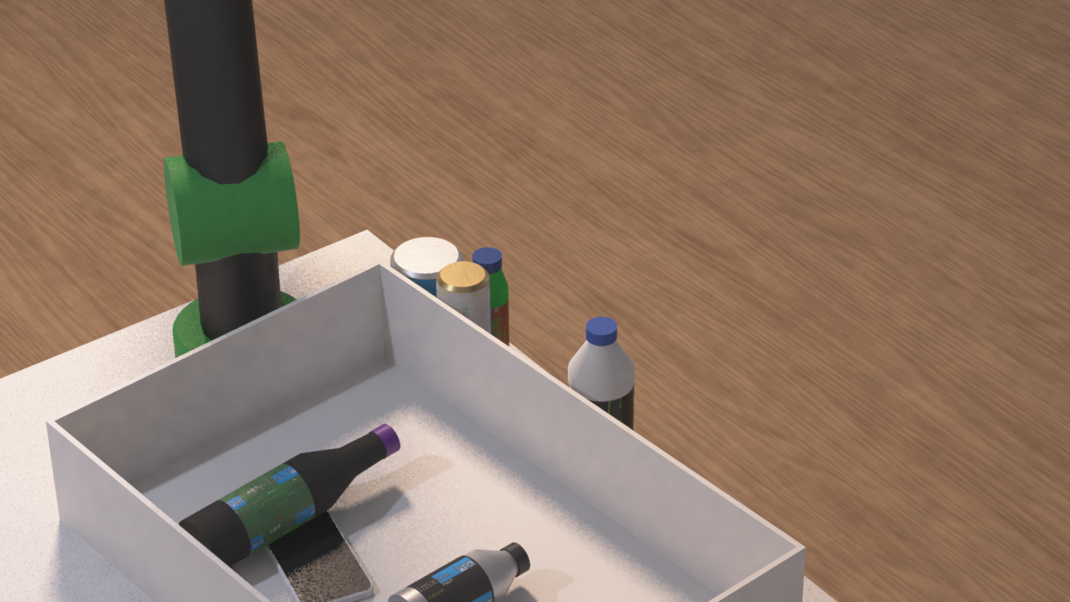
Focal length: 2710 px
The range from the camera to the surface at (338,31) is 17.0 ft.
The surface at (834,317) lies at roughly 14.4 ft from the camera.
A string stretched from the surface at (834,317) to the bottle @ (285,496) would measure 6.6 ft.
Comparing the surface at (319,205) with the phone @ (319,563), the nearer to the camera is the phone @ (319,563).
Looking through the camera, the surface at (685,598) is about 8.2 ft away.
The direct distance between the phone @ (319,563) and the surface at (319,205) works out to 7.2 ft.
